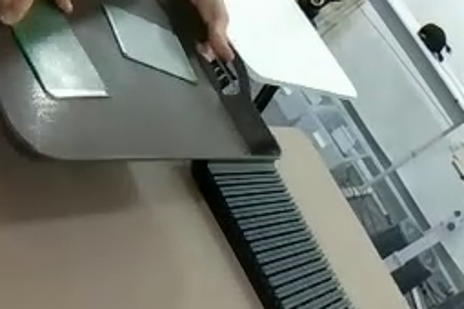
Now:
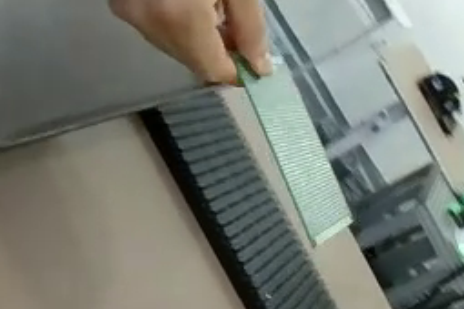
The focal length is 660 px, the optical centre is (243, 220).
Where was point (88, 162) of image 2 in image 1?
[154, 235]
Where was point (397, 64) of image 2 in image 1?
out of view
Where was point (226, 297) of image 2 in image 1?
out of view
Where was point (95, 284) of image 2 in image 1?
out of view
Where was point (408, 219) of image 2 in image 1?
out of view
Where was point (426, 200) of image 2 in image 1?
out of view
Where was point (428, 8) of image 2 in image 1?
out of view
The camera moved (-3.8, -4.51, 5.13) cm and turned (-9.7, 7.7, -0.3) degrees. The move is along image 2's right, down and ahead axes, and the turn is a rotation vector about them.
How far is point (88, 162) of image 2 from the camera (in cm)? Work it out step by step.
In image 1: (154, 235)
Lens distortion: small
Corrected for the turn = (154, 235) rotated by (9.7, -7.7, 0.3) degrees = (60, 121)
Shift in y = 121 − 162 = -41 px
Pixels from centre = 121 − 220 = -99 px
Depth = (focal length × move down − pixels from centre × move ahead) / shift = (660 × (-4.51) − (-99) × 5.13) / (-41) = (-2976.6 − (-507.87)) / (-41) = -2468.73 / (-41) = 60.2 cm
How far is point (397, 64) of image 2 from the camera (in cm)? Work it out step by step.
In image 1: out of view, so can't triangulate
Estimated depth ≈ 246.4 cm
